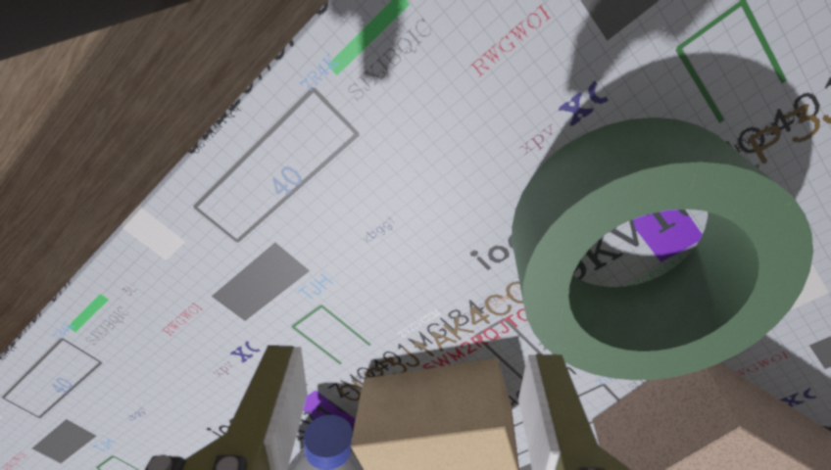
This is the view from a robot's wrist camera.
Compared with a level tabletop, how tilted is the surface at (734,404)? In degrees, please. 90
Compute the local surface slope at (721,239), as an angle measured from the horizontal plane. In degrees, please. 90
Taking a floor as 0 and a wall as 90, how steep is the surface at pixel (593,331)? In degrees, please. 89
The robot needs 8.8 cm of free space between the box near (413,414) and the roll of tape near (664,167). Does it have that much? nope
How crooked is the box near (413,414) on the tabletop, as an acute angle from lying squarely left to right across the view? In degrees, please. 16
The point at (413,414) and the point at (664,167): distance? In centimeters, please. 19.0
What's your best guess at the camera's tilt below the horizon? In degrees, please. 57
